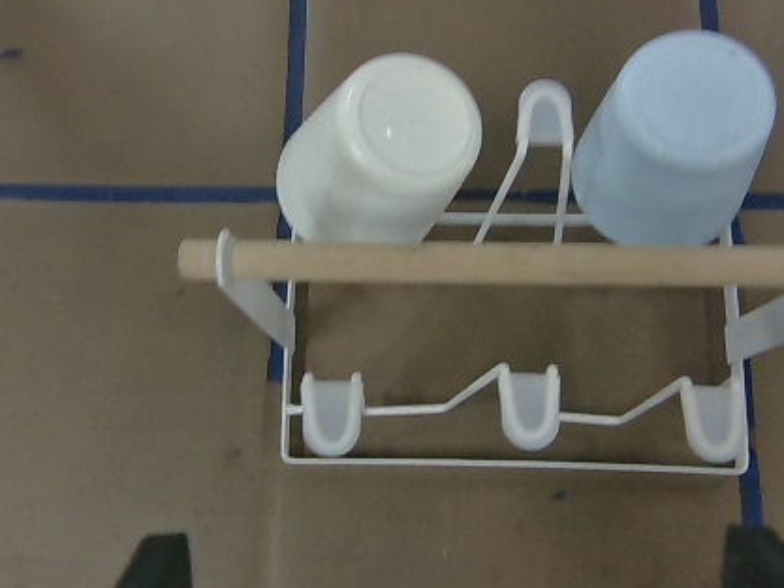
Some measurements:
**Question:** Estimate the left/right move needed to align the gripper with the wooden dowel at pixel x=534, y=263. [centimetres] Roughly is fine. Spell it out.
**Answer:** right four centimetres

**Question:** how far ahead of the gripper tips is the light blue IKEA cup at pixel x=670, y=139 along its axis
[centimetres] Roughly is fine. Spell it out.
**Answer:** eighteen centimetres

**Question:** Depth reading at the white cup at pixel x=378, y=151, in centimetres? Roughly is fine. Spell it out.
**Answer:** thirty-one centimetres

